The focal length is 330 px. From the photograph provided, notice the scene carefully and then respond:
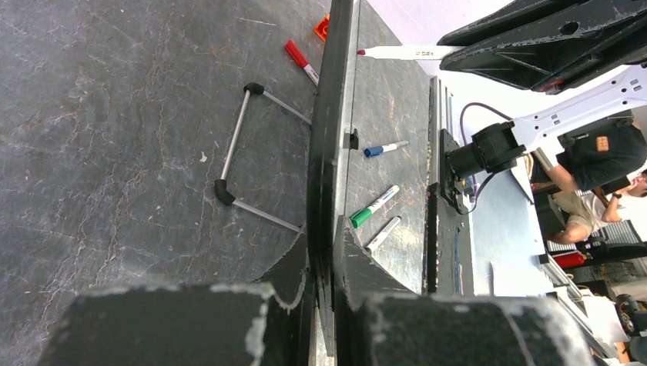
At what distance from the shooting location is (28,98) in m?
0.233

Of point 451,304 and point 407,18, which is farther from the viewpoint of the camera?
point 407,18

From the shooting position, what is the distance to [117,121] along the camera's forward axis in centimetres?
26.8

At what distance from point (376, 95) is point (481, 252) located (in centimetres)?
38.0

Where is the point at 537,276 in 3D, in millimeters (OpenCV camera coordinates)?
(571, 250, 871)

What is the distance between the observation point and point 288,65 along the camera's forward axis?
0.450 m

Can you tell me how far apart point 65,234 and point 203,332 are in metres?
0.244

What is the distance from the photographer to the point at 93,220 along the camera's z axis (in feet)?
0.763

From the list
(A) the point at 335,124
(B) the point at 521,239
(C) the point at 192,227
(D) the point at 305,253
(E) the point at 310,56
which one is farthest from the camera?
(B) the point at 521,239

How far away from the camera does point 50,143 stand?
23.2cm

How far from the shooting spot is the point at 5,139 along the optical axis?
0.216 metres

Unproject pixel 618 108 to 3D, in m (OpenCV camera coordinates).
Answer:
(0.440, -0.112, 0.486)

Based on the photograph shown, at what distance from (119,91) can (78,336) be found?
0.977 feet

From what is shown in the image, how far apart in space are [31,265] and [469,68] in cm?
32.6

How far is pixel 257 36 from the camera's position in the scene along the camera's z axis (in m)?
0.426

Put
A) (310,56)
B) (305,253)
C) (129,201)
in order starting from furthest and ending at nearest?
1. (310,56)
2. (129,201)
3. (305,253)

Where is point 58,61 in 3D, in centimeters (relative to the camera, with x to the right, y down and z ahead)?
(-20.0, -9.2, 25.4)

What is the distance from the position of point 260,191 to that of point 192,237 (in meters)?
0.087

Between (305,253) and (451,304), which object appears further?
(305,253)

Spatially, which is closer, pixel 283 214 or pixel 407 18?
pixel 283 214

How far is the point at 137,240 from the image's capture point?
0.810 feet

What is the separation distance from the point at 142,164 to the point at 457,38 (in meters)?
0.262

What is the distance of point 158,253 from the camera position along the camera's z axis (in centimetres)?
25.4
